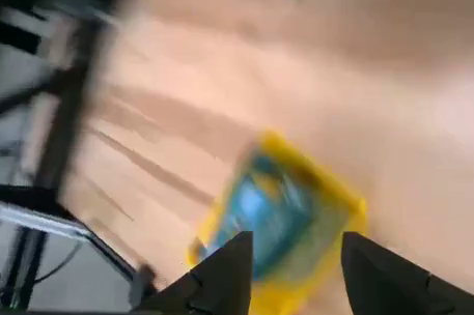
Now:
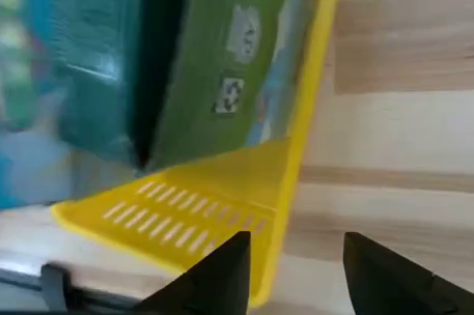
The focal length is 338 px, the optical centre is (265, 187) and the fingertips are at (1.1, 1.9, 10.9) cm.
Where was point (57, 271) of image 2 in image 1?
[149, 273]
